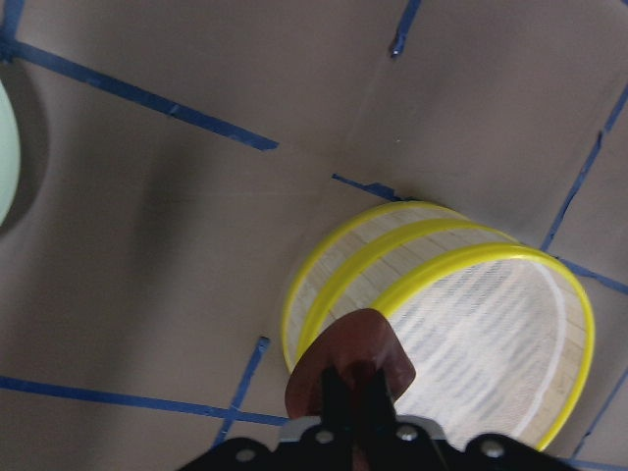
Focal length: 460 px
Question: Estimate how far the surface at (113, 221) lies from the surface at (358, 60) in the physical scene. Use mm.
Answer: They're about 214mm apart.

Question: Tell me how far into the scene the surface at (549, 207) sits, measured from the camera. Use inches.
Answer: 17.8in from the camera.

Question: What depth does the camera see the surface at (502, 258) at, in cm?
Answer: It's 30.5cm away.

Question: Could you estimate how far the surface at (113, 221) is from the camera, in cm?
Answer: Depth: 33.0cm.

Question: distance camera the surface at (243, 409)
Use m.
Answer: Estimated at 0.424m.

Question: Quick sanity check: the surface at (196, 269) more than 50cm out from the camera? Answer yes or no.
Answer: No.

